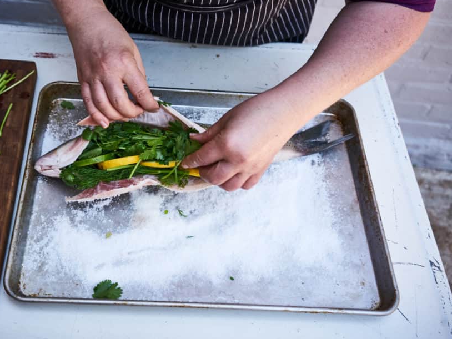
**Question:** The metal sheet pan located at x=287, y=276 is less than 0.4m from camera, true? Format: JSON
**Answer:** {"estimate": false}

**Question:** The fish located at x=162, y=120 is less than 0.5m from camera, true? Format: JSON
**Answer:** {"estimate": false}

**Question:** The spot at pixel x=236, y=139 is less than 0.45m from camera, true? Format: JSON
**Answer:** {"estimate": false}

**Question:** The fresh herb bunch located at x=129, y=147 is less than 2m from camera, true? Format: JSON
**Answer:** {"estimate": true}

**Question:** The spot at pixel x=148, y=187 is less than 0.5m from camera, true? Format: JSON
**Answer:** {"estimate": false}

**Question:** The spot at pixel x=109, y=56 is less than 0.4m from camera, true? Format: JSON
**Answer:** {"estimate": false}

